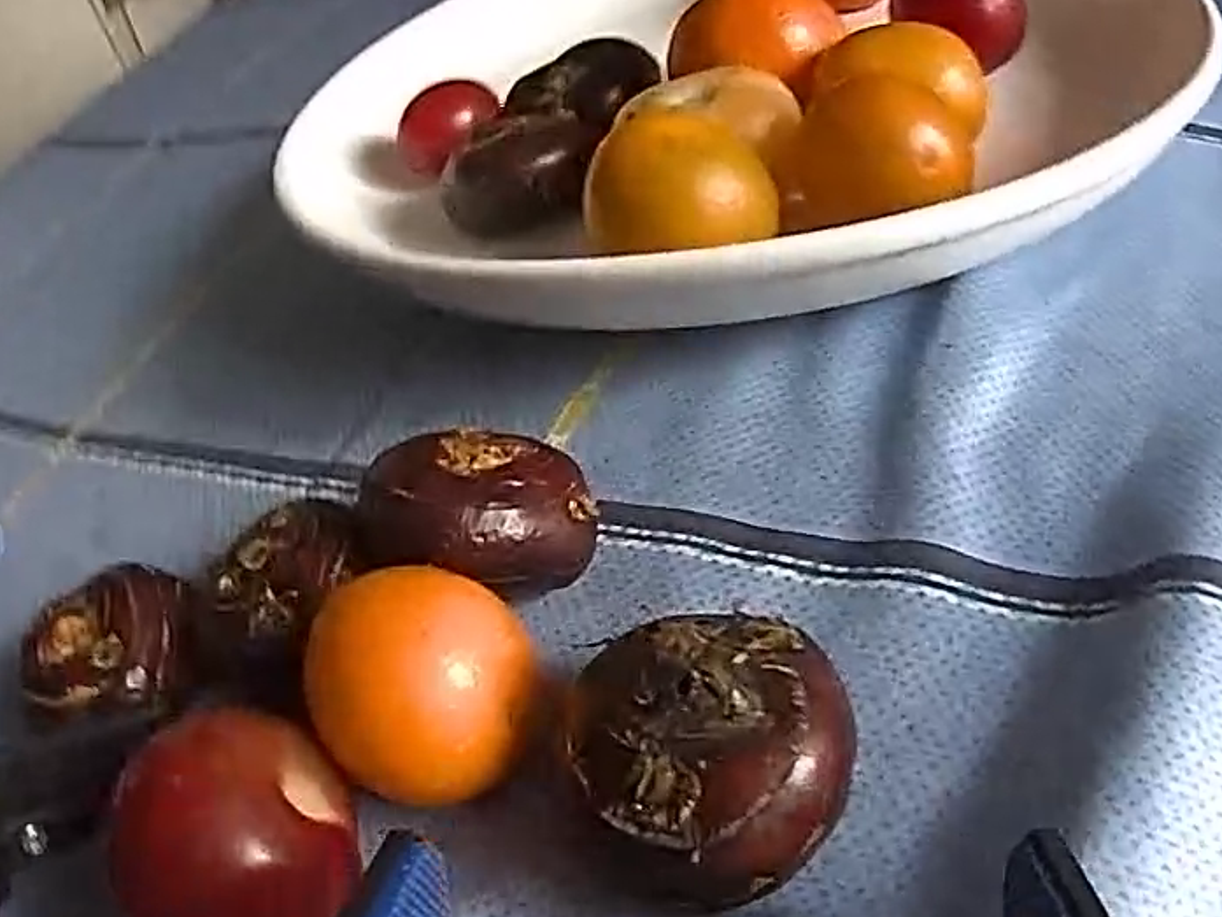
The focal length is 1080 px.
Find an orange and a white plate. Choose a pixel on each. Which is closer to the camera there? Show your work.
Orange: pixel (416, 656), depth ≈ 14.6 cm
White plate: pixel (1126, 48), depth ≈ 26.1 cm
Depths: 14.6 < 26.1
Answer: orange
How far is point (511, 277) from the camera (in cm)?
19.0
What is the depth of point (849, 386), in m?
0.211
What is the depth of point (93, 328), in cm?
30.8
